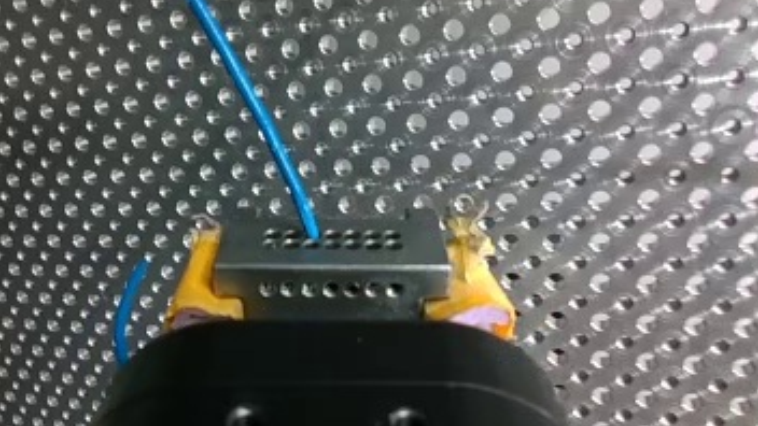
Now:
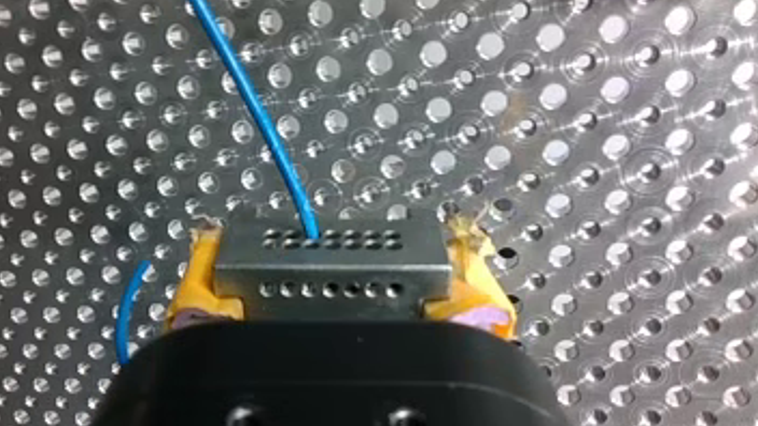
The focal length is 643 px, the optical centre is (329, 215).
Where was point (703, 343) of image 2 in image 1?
[713, 359]
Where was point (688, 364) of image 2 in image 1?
[702, 376]
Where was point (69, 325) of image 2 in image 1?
hidden
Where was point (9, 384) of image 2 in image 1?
hidden
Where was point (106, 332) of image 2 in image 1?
hidden
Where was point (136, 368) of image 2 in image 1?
on the gripper
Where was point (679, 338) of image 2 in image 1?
[696, 356]
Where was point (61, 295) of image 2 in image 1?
hidden
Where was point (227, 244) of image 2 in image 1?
on the gripper
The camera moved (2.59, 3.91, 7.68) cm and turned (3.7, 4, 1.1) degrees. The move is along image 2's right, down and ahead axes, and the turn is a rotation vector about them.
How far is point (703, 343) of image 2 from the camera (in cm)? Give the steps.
In image 1: (713, 359)
Lens distortion: small
Without the rotation = (713, 359) rotated by (-3.7, -4, -1.1) degrees = (663, 390)
Disparity in y = 390 - 343 = 47 px
Pixels from centre = 390 - 215 = 175 px
Depth = (focal length * move down - pixels from centre * move ahead) / disparity = (643 * 3.91 - 175 * 7.68) / 47 = (2514.13 - 1344) / 47 = 1170.13 / 47 = 24.9 cm
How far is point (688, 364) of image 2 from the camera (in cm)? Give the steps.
In image 1: (702, 376)
Lens distortion: small
Without the rotation = (702, 376) rotated by (-3.7, -4, -1.1) degrees = (653, 407)
Disparity in y = 407 - 364 = 43 px
Pixels from centre = 407 - 215 = 192 px
Depth = (focal length * move down - pixels from centre * move ahead) / disparity = (643 * 3.91 - 192 * 7.68) / 43 = (2514.13 - 1474.56) / 43 = 1039.57 / 43 = 24.2 cm
